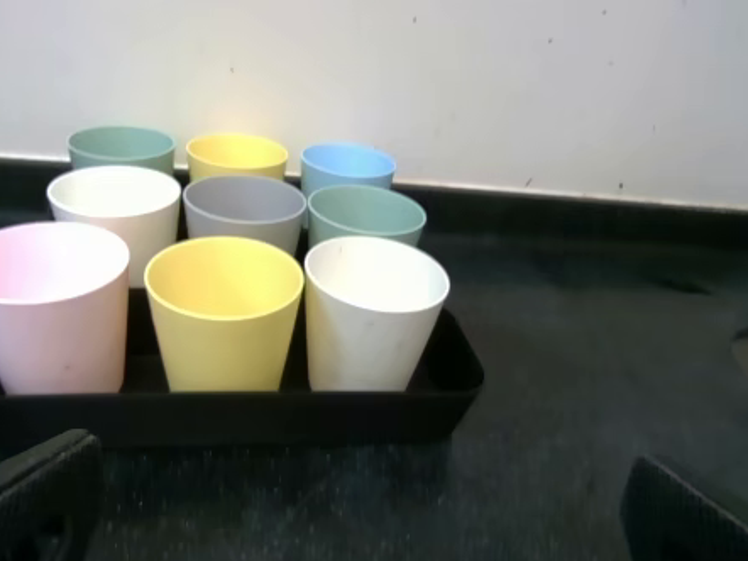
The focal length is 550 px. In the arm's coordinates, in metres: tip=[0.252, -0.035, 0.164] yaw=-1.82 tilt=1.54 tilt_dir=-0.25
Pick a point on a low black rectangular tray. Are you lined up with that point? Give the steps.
Low black rectangular tray: at (212, 421)
Going straight down, the gripper lands: below the picture
Offset right in the picture ≈ -0.056 m
Offset up in the picture ≈ 0.136 m
Picture right, in the arm's axes = (cos(yaw), sin(yaw)) = (cos(-1.82), sin(-1.82)) = (-0.247, -0.969)
Picture up, in the arm's axes = (-sin(yaw), cos(yaw)) = (0.969, -0.247)
Move = offset right × picture right + offset up × picture up = -0.056 × (-0.247, -0.969) + 0.136 × (0.969, -0.247) = (0.146, 0.021) m
Goal = tip + move = (0.252, -0.035) + (0.146, 0.021) = (0.398, -0.014) m
Distance to move = √(0.146² + 0.021²) = 0.148 m
Lined up (within 0.02 m)? 0.148 ≥ 0.02, so no
